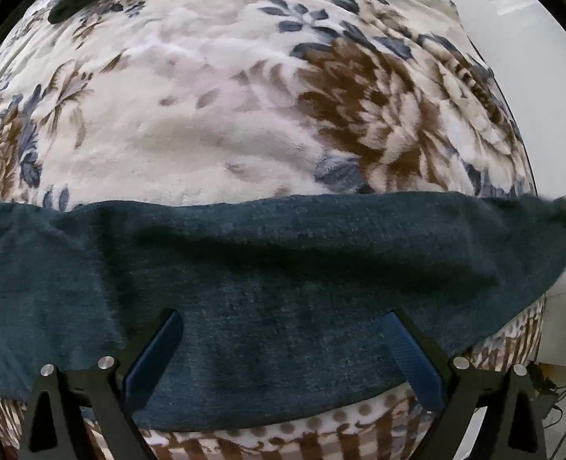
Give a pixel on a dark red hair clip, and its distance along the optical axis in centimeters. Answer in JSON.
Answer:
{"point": null, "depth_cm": null}
What is the depth value of the surface at x=311, y=359, in centimeters? Answer in JSON.
Answer:
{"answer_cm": 13.1}
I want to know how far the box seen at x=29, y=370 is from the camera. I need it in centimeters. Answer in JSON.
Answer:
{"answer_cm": null}
Locate any blanket with one point. Answer in JSON.
Answer:
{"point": [208, 119]}
